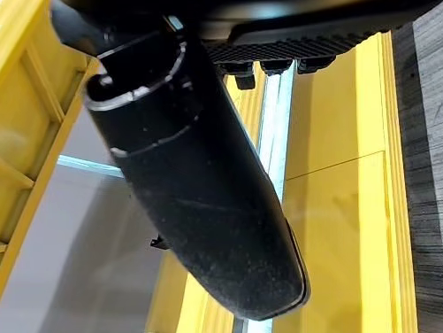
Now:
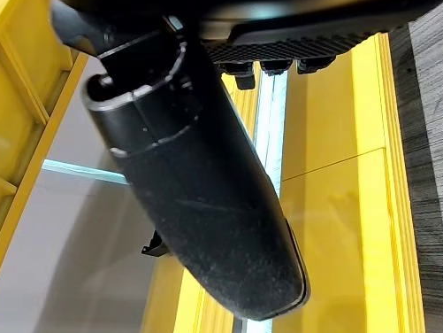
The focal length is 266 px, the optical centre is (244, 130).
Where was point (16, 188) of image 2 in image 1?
[33, 182]
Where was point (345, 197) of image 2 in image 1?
[348, 197]
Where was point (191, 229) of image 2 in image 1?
on the gripper
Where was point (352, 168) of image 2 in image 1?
[353, 170]
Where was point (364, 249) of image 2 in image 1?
[362, 247]
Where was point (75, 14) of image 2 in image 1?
on the gripper
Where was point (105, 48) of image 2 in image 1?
on the gripper
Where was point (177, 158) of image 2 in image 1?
on the gripper
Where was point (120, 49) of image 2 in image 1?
on the gripper
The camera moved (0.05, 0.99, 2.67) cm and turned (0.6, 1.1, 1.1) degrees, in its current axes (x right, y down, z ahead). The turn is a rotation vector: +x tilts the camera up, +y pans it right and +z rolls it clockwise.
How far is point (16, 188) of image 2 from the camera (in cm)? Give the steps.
In image 1: (33, 182)
Lens distortion: small
Corrected for the turn = (33, 182) rotated by (-0.6, -1.1, -1.1) degrees = (25, 190)
Shift in x = 25 - 16 = 9 px, too small to triangulate
Depth ~ 58.7 cm
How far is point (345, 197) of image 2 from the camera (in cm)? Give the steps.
In image 1: (348, 197)
Lens distortion: small
Corrected for the turn = (348, 197) rotated by (-0.6, -1.1, -1.1) degrees = (344, 198)
Shift in x = 344 - 345 = -1 px, too small to triangulate
Depth ~ 65.4 cm
